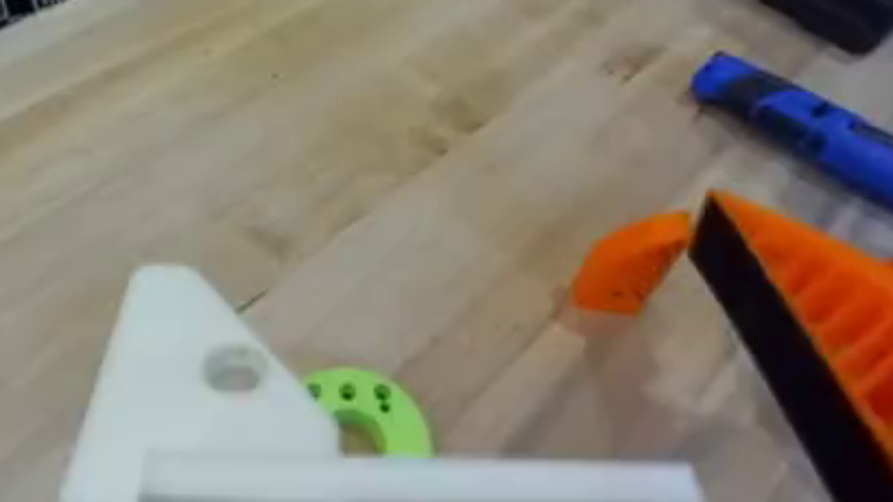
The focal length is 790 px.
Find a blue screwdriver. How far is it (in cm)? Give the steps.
Location: (878, 162)
Opposite edges: (835, 177), (864, 121)
Apparent size = √((864 − 835)² + (177 − 121)²) = 63 px
Real size ≈ 4.5 cm
Distance from the camera = focal length × real size / apparent size = 790 × 4.5 / 63 = 56.4 cm
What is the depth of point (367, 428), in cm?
43.9
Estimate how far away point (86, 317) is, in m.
0.478
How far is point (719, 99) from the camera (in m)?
0.627
